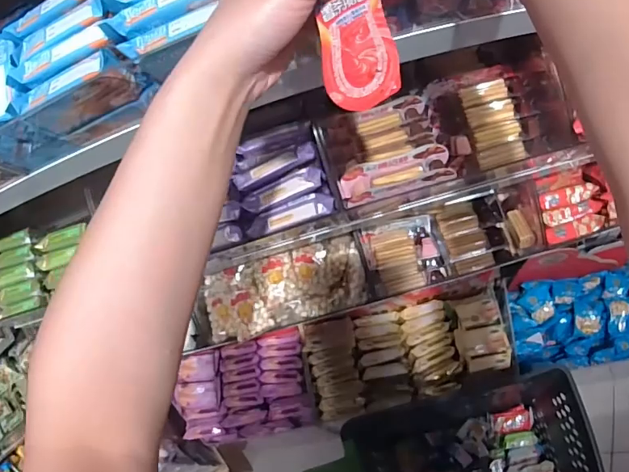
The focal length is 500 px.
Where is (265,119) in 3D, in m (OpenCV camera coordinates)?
(-0.066, -0.157, 0.658)

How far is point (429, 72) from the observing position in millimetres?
699

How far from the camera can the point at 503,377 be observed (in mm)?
1034

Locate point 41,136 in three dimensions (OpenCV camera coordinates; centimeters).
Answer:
(-26.5, -9.9, 42.2)

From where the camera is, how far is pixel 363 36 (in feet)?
0.955

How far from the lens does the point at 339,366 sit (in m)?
1.153

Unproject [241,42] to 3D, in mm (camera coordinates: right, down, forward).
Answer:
(-38, -100, 240)

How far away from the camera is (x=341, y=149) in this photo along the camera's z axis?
67.5 centimetres

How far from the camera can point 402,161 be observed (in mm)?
615

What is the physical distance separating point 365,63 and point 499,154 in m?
0.370

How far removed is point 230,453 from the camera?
1.361 m

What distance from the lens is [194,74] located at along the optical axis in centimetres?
24.1

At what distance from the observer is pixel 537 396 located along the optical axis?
1.101m
